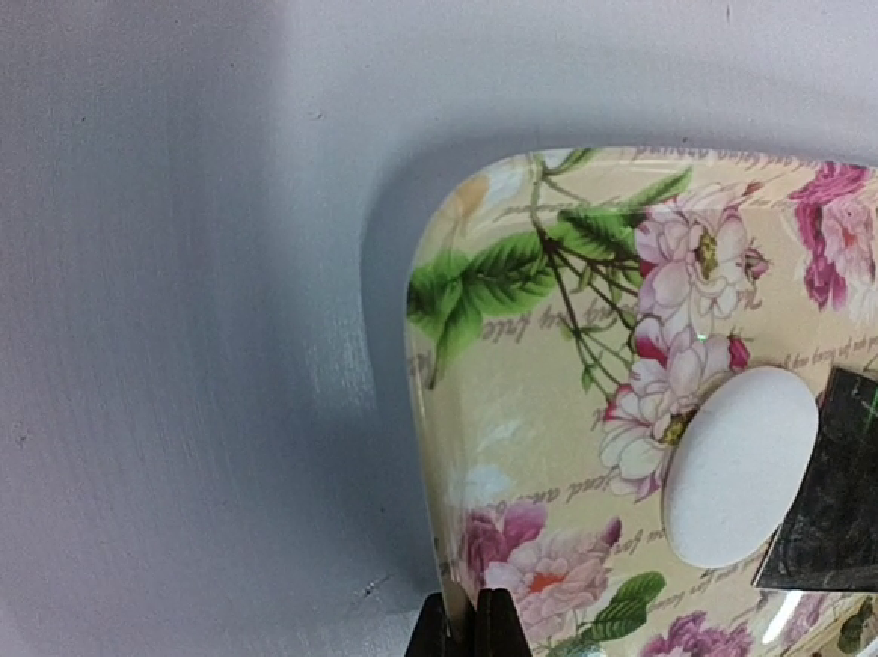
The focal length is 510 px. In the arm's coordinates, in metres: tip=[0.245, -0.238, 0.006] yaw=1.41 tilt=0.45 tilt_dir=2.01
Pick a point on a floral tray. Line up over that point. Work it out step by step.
Floral tray: pixel (592, 287)
Going straight down, the gripper lands at: (472, 612)
Offset right in the image ≈ 0.024 m
Offset up in the image ≈ 0.063 m
Image right, in the arm's axes = (cos(yaw), sin(yaw)) = (cos(1.41), sin(1.41)) = (0.160, 0.987)
Image up, in the arm's axes = (-sin(yaw), cos(yaw)) = (-0.987, 0.160)
Move = offset right · image right + offset up · image up = 0.024 · (0.160, 0.987) + 0.063 · (-0.987, 0.160) = (-0.058, 0.034) m
New position = tip + move = (0.245, -0.238) + (-0.058, 0.034) = (0.187, -0.204) m
Length of the move = √((-0.058)² + 0.034²) = 0.067 m
Already lined up (within 0.02 m)? 0.067 ≥ 0.02, so no
